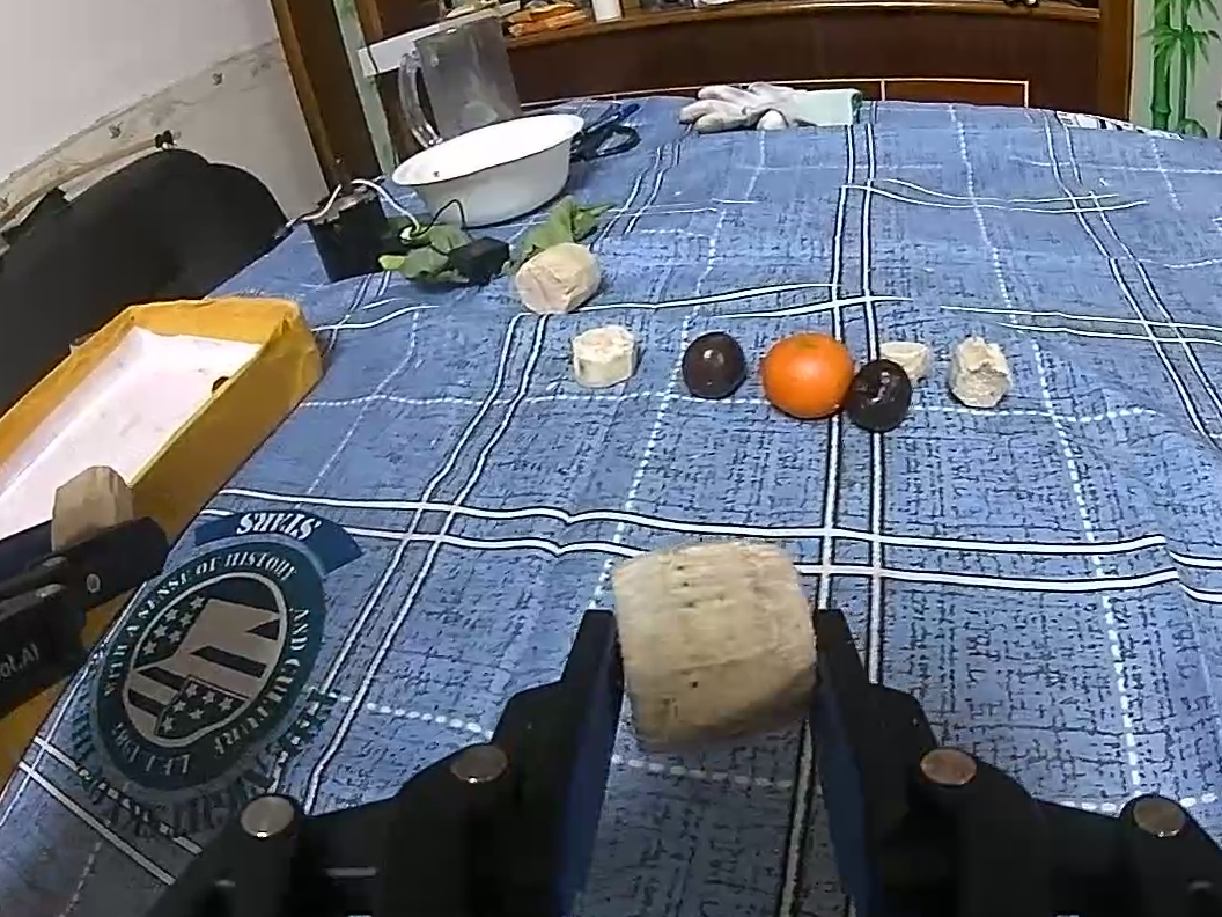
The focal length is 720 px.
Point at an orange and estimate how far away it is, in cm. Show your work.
Pixel: (809, 372)
Endpoints: (765, 357), (847, 390)
Apparent size = sqrt((847 - 765)^2 + (390 - 357)^2) = 88 px
Actual size ≈ 3.4 cm
Distance from the camera = focal length * actual size / apparent size = 720 * 3.4 / 88 = 27.8 cm
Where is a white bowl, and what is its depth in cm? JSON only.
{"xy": [500, 173], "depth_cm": 44.8}
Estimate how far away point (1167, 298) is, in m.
0.310
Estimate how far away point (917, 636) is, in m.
0.191
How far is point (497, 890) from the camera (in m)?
0.061
